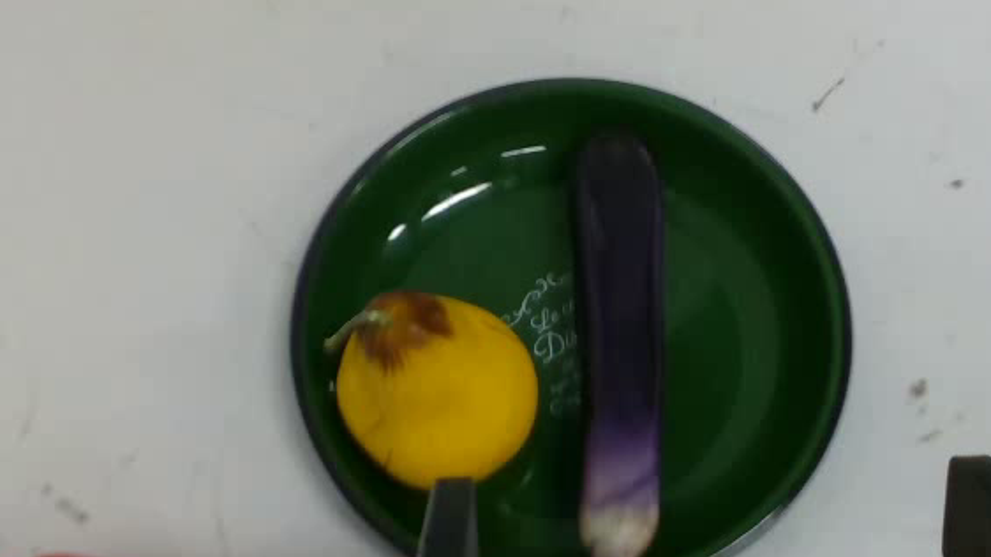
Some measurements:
Input: The yellow pear is the destination. Which way should the purple eggplant be pushed: left or right?
Options: left | right
Output: left
Input: Is the yellow pear narrow enough relative to a 0.05 m gripper opening?
Options: Yes | No
Output: No
Input: For the yellow pear to end up at the green plate at <764, 341>, does it shift right or left?
Options: left | right
Output: right
